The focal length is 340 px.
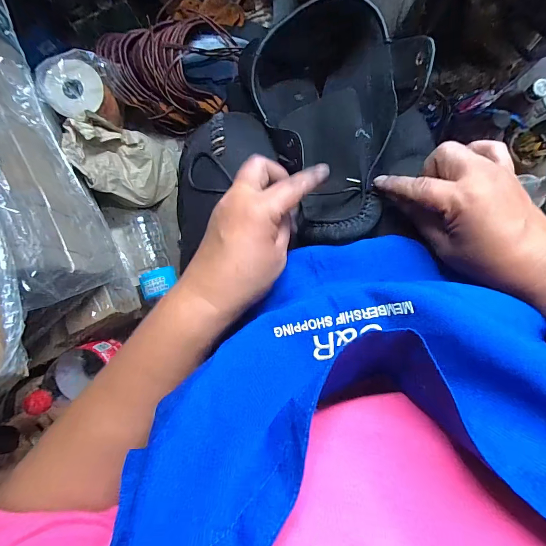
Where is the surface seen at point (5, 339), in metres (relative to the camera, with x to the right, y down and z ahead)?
(-0.258, 0.064, 0.332)

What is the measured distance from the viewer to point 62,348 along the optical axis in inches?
21.90

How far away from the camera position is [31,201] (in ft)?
1.39

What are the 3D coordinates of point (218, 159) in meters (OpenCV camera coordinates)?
(-0.051, -0.107, 0.317)

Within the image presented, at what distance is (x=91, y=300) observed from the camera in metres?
0.55

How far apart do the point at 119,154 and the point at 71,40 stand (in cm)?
32.7

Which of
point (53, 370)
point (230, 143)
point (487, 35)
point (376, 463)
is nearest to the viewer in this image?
point (376, 463)

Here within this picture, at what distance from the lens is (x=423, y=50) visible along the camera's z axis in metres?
0.25

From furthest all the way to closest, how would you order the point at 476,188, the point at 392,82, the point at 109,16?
the point at 109,16 → the point at 392,82 → the point at 476,188

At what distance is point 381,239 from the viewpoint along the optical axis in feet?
0.97

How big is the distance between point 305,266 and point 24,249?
1.020 feet

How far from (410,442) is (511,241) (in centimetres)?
16.1

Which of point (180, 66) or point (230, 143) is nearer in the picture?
point (230, 143)

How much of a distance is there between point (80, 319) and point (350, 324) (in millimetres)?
505

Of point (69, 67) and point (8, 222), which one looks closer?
point (8, 222)

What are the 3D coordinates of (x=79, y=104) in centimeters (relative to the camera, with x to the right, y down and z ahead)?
(-35.2, -30.7, 61.8)

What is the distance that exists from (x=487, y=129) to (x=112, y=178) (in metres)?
0.70

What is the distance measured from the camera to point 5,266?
1.136 ft

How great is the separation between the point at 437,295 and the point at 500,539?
0.10 metres

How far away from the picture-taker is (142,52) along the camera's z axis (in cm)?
64.7

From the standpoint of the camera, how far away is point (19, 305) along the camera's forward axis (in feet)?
1.14

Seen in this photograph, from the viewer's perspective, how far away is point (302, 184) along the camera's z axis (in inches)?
10.19

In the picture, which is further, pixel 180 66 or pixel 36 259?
pixel 180 66
